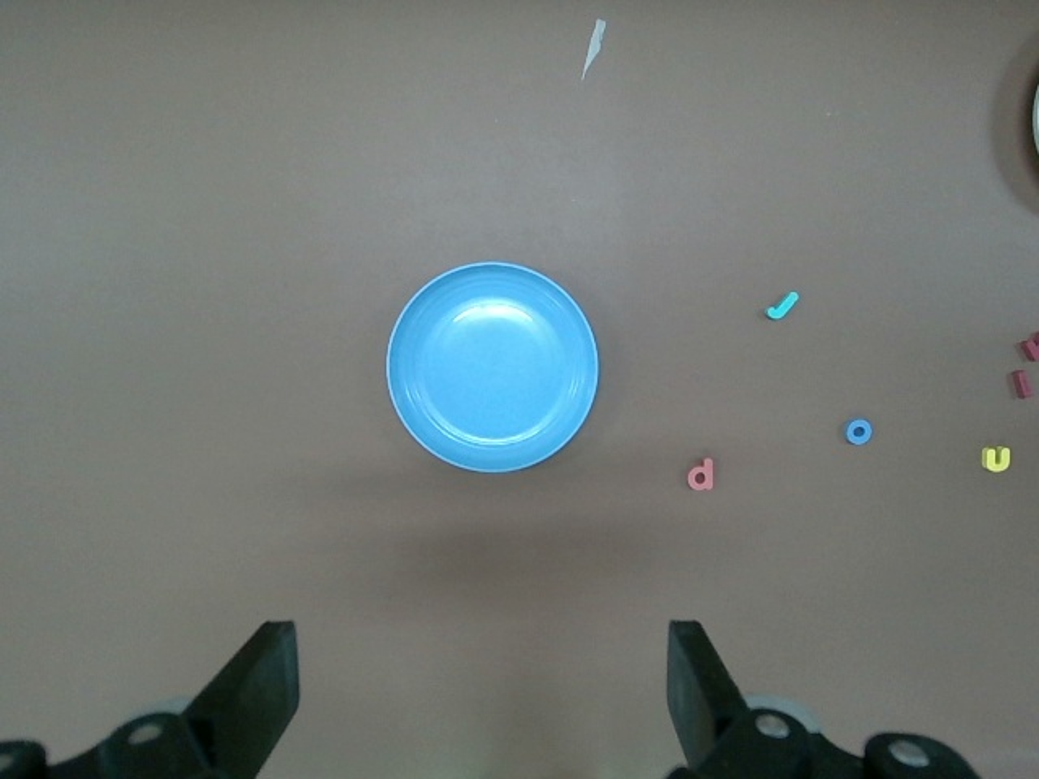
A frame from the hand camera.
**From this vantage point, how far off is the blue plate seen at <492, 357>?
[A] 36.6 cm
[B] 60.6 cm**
[B]

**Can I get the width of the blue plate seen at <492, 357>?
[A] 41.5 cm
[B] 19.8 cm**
[B]

